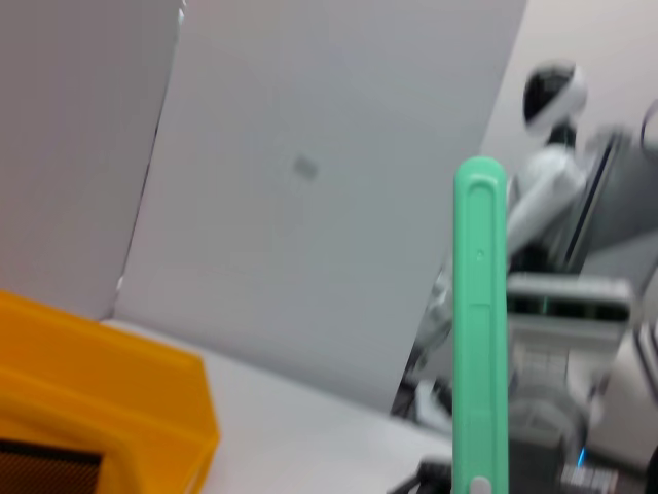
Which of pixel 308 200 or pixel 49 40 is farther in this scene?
pixel 308 200

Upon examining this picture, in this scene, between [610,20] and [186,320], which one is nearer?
[186,320]

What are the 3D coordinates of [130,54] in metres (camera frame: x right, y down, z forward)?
(-0.209, -0.214, 0.689)

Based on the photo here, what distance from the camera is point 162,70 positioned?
779 millimetres

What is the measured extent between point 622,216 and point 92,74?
170.2 cm

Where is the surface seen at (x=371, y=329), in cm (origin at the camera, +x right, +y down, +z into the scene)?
(6.6, 10.6, 82.8)

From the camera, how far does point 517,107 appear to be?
2407mm

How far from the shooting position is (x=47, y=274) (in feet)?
2.16

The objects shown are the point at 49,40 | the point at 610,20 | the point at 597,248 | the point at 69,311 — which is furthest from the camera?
the point at 610,20

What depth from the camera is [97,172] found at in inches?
27.34

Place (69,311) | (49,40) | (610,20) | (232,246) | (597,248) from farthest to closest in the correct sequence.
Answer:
(610,20), (597,248), (232,246), (69,311), (49,40)

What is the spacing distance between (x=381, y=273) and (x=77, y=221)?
0.37 m

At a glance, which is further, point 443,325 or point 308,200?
point 443,325

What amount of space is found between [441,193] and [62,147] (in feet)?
1.45

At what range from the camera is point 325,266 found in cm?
81.7

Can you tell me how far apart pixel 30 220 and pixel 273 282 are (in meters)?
0.32

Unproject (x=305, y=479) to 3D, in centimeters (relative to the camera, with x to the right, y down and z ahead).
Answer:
(-1.5, 21.9, 60.1)

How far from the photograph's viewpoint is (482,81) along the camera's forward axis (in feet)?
2.50

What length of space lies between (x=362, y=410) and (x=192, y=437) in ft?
1.05

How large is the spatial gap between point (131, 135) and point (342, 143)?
256 mm

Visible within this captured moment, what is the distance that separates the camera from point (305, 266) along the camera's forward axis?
0.82 m

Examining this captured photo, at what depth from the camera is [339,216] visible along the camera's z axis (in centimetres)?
80.4

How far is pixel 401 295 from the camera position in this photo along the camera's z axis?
0.82 meters
